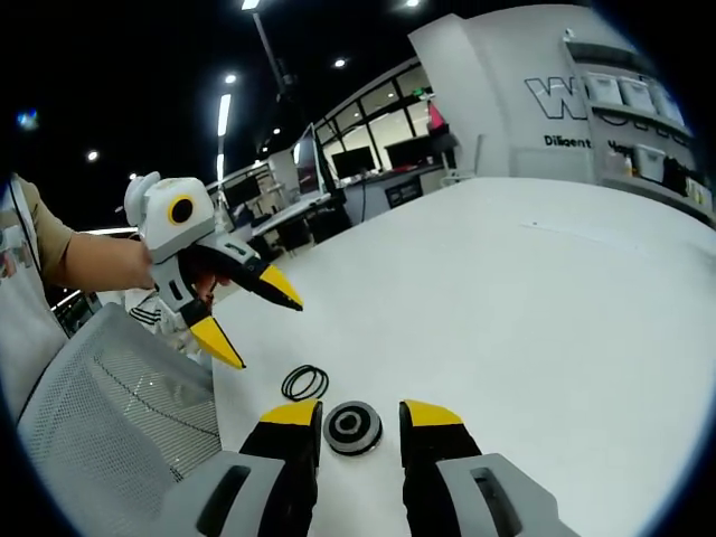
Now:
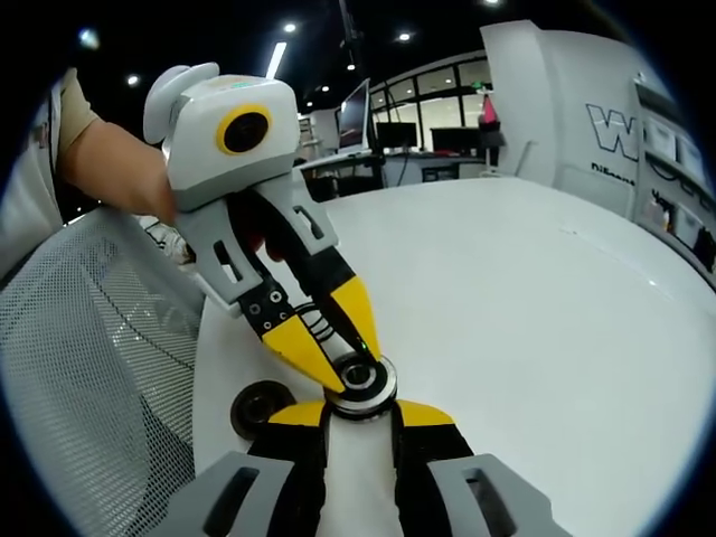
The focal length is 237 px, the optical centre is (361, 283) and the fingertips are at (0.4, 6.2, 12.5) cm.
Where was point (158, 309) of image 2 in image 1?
[167, 384]
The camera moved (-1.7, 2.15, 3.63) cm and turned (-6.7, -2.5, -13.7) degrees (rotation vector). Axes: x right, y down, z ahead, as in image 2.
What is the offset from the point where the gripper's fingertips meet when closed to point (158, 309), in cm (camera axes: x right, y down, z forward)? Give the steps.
In image 1: (167, 384)
Lens distortion: too large to triangulate
Depth ≈ 20.8 cm
Right of the camera ≈ -24.6 cm
Down from the camera ≈ 3.1 cm
Offset = (right, down, depth) − fingertips = (-24.6, 3.1, 20.8) − (0.4, 6.2, 12.5) = (-25.0, -3.1, 8.3) cm
If I closed now, would that point be between the fingertips? no
